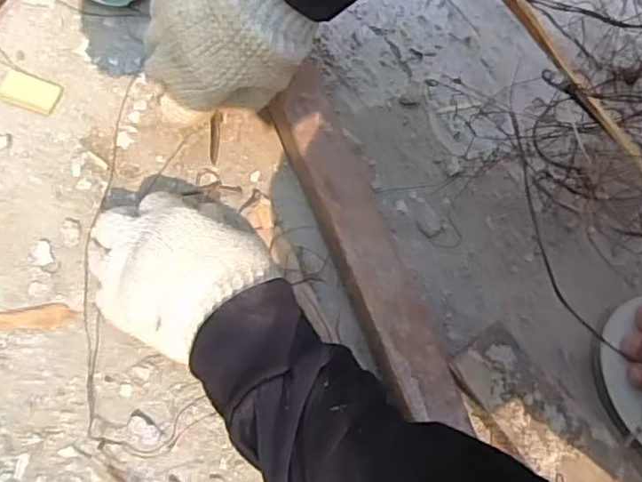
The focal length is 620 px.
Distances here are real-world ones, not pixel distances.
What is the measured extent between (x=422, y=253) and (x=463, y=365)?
9.1cm

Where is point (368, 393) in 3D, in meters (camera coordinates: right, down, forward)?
(0.023, 0.073, 0.298)

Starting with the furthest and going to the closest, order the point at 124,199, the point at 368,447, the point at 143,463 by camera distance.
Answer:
the point at 124,199, the point at 143,463, the point at 368,447

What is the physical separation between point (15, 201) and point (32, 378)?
124 millimetres

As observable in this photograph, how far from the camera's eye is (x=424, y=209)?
437 mm

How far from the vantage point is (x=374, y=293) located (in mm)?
385

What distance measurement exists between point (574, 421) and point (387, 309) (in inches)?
5.01

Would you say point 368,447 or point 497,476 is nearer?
point 497,476

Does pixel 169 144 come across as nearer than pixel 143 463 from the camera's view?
No

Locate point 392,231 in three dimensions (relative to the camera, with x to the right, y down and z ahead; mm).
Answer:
(51, -7, 435)

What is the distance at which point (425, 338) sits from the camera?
0.382 m

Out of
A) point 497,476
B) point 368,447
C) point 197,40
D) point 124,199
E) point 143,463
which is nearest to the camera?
point 497,476

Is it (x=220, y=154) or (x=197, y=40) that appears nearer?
(x=197, y=40)

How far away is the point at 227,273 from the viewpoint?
347mm

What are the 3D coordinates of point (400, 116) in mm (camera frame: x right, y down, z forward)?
(59, -91, 453)

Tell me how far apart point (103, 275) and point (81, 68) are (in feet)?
0.606

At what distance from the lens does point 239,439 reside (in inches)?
12.29

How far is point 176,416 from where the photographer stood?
0.407 m

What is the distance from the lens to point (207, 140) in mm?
453

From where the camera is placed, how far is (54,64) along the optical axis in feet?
1.548

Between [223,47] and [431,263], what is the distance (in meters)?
0.196

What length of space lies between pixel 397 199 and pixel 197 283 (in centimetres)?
16.3

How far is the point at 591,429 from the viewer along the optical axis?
0.354 meters
